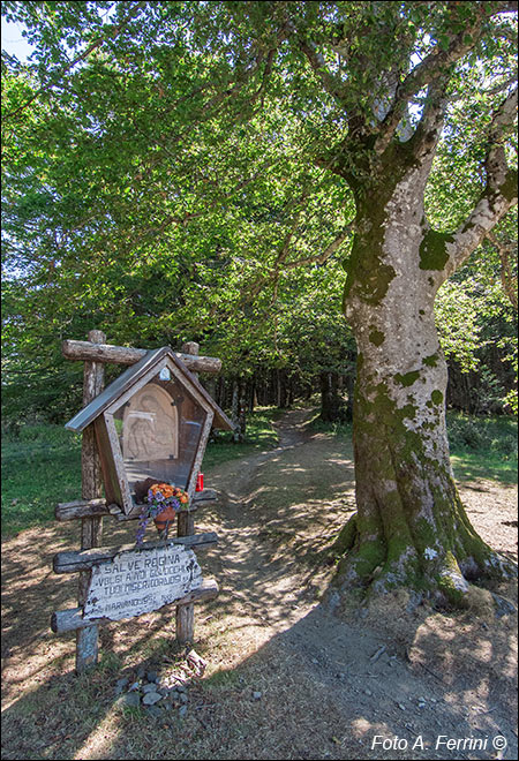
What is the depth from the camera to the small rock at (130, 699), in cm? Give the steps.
Edges: (116, 702), (140, 702)
Real size parallel to the image plane ≈ 21.0 cm
Size in the image = 140 - 116 = 24 px
Focal length ≈ 420 px
Distance = focal length × real size / size in the image = 420 × 21.0 / 24 = 367.5 cm
